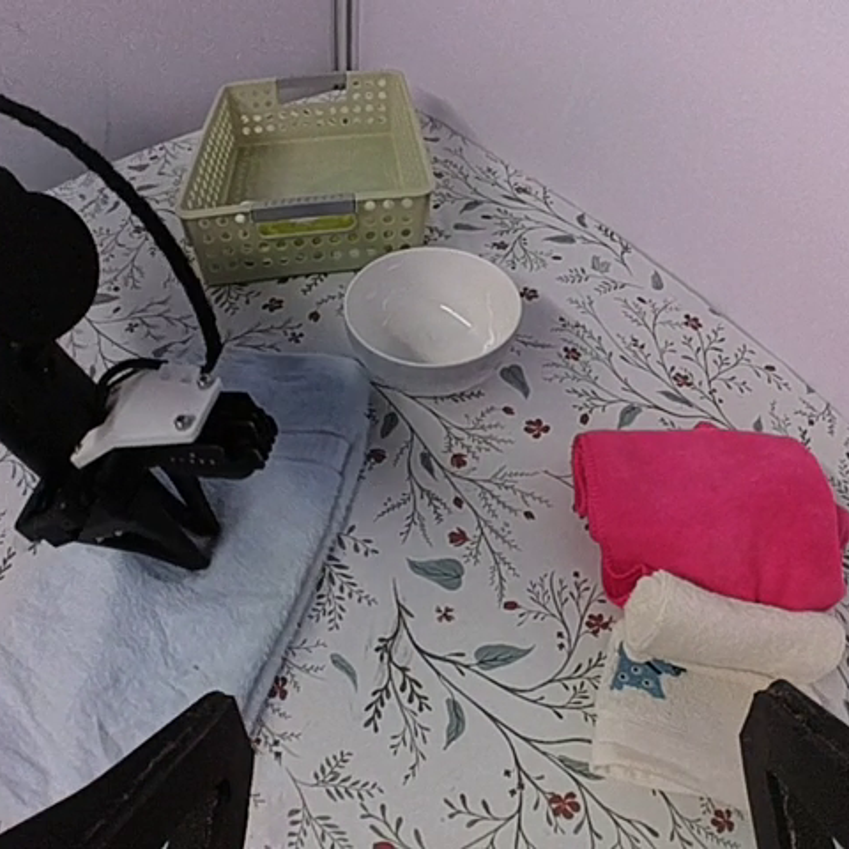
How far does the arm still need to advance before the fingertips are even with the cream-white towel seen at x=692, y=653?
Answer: In the pointing direction, the distance still to close between the jaws and the cream-white towel is 14.3 cm.
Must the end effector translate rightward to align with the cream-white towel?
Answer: yes
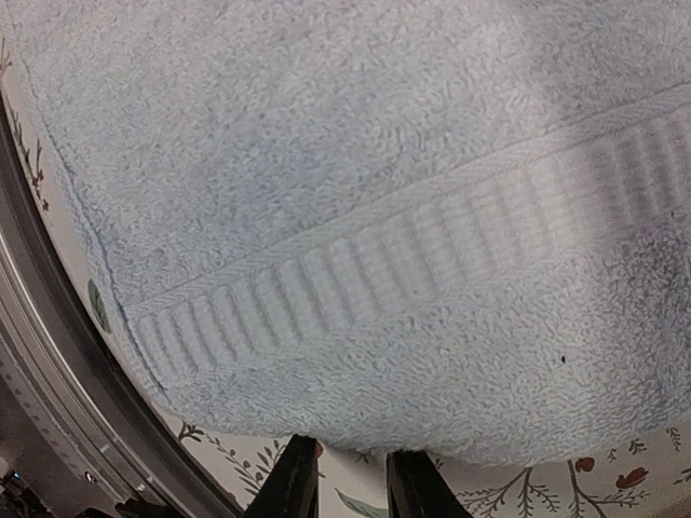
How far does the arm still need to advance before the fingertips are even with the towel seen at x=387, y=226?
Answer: In the pointing direction, the distance still to close between the jaws and the towel is 0.5 cm.
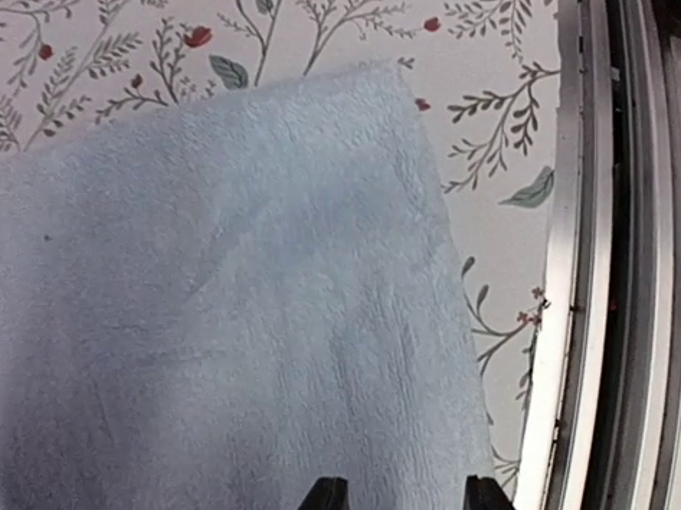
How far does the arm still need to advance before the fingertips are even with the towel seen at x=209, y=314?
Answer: In the pointing direction, the distance still to close between the jaws and the towel is 7.0 cm.
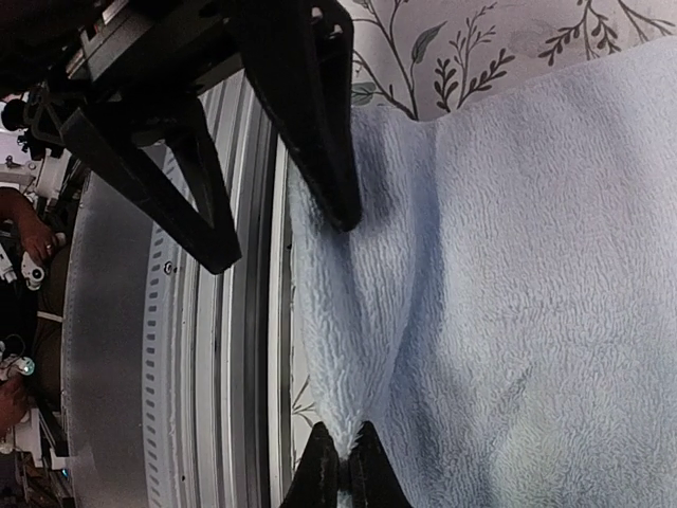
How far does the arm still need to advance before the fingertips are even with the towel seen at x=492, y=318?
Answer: In the pointing direction, the distance still to close between the jaws and the towel is 2.1 cm.
